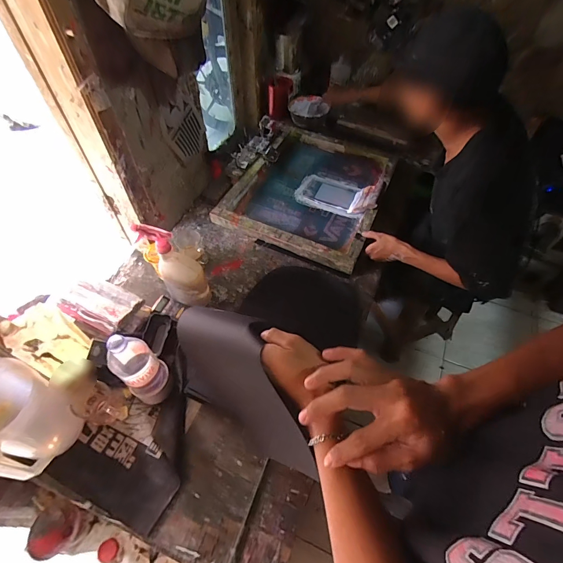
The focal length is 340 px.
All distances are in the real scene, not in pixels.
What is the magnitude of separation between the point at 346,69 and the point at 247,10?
1.427 feet

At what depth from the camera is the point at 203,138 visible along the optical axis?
1.071 metres

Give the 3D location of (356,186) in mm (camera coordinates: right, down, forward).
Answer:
(260, -333, 1156)

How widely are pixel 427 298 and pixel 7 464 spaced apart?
105.2cm

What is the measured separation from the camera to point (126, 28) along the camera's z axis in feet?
1.874

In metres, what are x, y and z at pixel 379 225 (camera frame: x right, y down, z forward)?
(0.435, -0.248, 1.479)

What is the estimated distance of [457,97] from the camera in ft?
2.805

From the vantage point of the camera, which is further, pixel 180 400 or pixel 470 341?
pixel 470 341

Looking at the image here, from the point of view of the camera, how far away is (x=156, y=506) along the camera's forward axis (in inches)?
26.06

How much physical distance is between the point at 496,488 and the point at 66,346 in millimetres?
736

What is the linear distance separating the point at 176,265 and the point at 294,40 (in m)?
0.947

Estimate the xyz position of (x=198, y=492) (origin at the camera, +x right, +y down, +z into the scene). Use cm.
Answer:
(-15.3, 39.6, 67.8)

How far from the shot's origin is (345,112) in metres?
1.276

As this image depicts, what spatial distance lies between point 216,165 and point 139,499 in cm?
94.1

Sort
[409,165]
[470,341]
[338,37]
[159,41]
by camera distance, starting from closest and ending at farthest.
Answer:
1. [159,41]
2. [338,37]
3. [409,165]
4. [470,341]

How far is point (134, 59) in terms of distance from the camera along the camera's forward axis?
754 mm

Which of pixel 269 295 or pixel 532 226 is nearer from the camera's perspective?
pixel 269 295

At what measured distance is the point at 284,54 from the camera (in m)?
1.215

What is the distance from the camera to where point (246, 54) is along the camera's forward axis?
1145mm

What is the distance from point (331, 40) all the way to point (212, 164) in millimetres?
605

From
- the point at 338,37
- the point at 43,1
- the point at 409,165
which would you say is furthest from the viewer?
the point at 409,165

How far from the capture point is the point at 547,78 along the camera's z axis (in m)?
1.013
